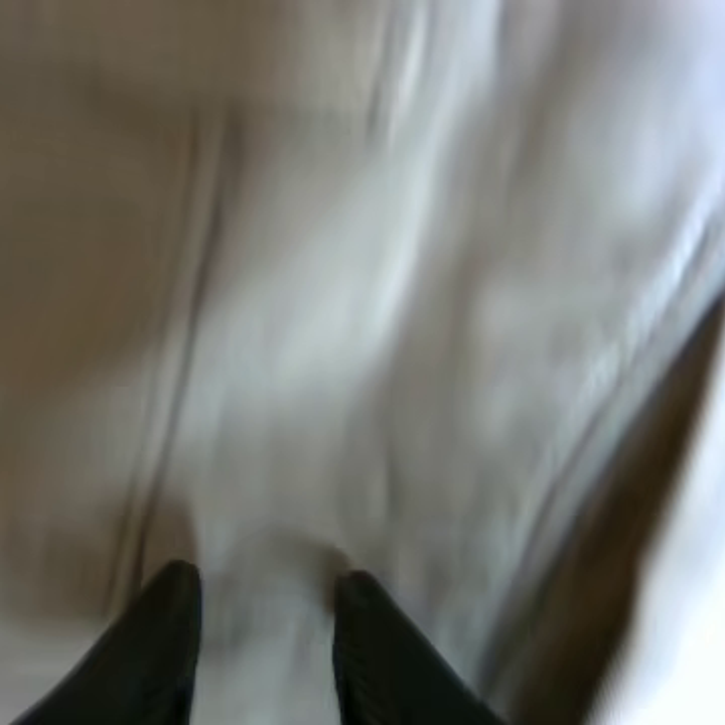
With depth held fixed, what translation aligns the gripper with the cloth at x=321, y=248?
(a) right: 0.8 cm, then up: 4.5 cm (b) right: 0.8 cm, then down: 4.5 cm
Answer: (a)
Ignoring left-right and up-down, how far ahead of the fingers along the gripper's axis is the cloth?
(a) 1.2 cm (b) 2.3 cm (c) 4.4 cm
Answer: (b)
